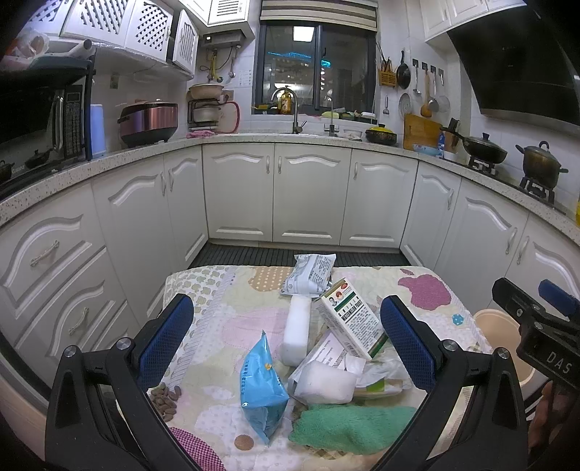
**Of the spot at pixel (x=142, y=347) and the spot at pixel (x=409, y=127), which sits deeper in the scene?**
The spot at pixel (x=409, y=127).

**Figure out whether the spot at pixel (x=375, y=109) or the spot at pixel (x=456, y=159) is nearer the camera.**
The spot at pixel (x=456, y=159).

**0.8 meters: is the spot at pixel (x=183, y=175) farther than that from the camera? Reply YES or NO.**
YES.

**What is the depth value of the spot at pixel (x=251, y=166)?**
1.28 meters.

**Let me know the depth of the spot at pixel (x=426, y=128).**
1.27 meters.

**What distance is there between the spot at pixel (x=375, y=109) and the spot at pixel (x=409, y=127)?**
0.45 meters.

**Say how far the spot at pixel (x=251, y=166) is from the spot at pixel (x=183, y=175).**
0.41 meters.

